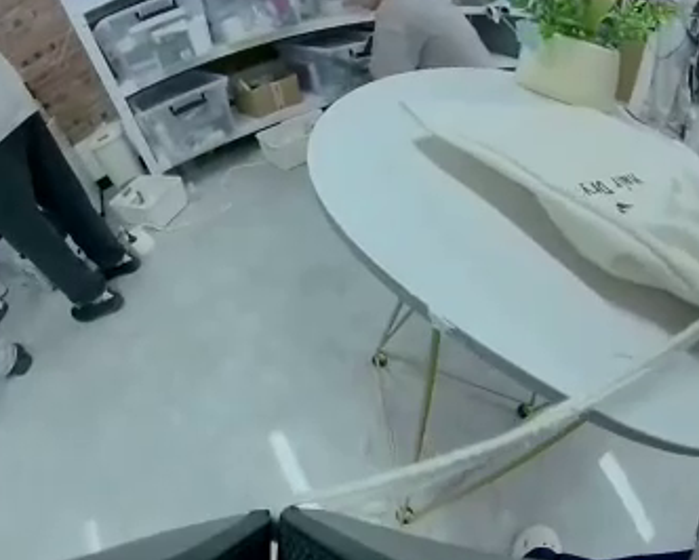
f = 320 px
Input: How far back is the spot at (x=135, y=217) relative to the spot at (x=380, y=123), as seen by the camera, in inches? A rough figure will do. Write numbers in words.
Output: forty-one inches
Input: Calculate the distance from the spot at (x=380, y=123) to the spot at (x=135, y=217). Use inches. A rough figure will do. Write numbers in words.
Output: fifty-eight inches
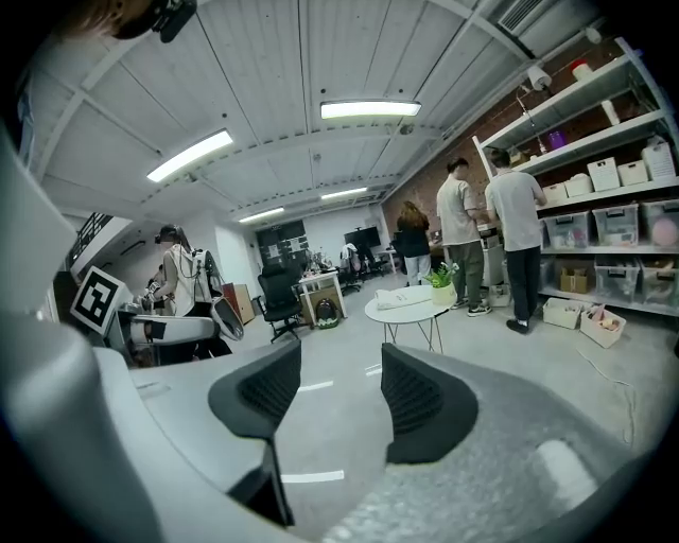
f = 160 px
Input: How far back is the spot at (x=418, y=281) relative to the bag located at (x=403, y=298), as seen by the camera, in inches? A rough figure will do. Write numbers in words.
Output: fifty-four inches
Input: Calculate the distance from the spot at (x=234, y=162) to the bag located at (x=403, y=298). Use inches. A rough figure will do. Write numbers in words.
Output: one hundred five inches
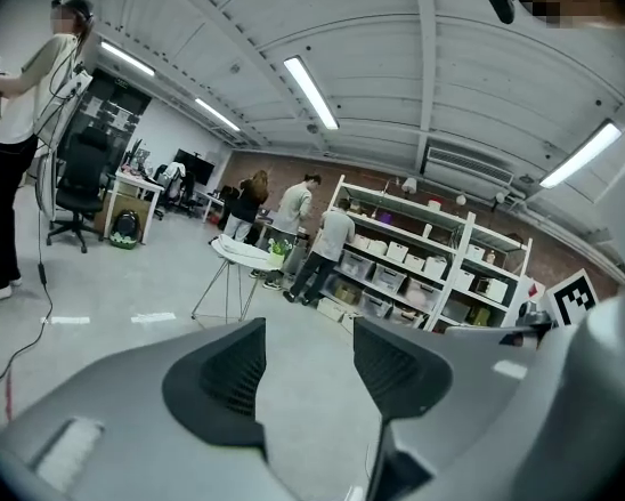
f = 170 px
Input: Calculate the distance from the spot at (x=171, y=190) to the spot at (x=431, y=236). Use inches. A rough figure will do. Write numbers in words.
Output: one hundred eighty-nine inches
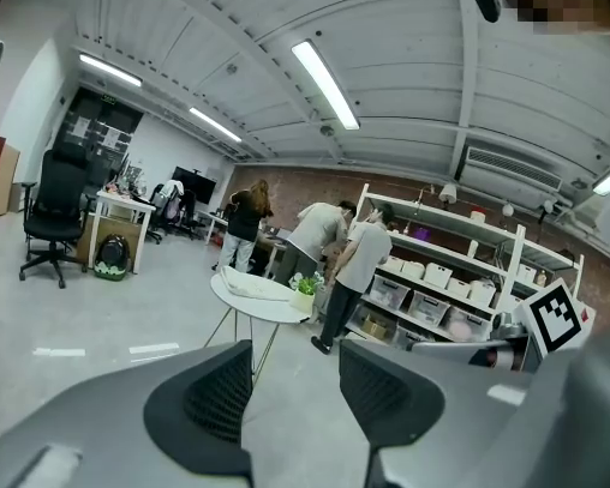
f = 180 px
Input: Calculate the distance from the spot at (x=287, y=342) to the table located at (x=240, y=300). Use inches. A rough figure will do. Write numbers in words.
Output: forty-six inches
